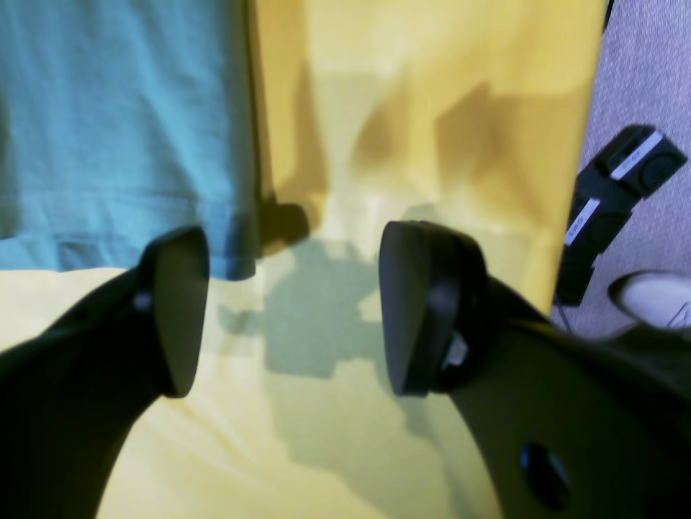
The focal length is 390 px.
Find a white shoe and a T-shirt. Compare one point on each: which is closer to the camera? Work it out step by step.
White shoe: pixel (670, 302), depth ≈ 77.7 cm
T-shirt: pixel (37, 130), depth ≈ 15.5 cm
Compare the depths: 15.5 < 77.7
Closer: T-shirt
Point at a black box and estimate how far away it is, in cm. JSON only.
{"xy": [619, 194], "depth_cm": 75.6}
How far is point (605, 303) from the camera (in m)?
0.881
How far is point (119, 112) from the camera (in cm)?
14.3
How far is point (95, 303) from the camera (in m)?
0.080
